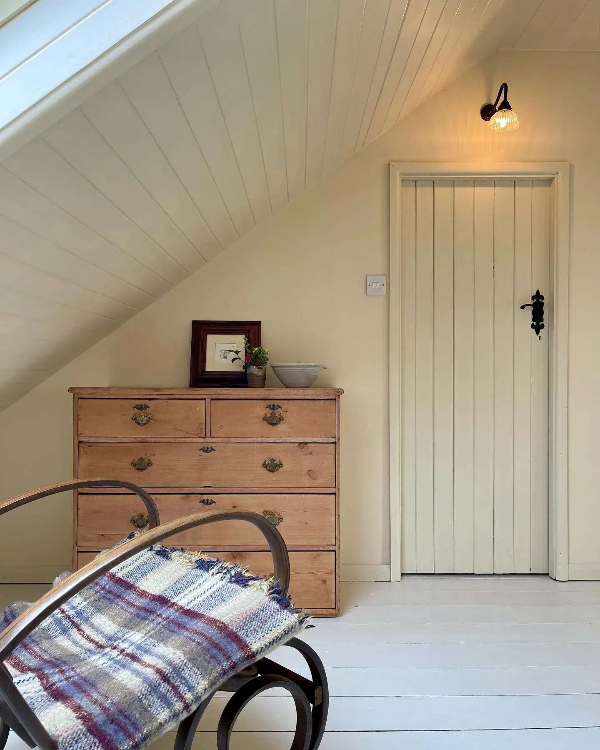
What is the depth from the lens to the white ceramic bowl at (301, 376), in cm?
237.1
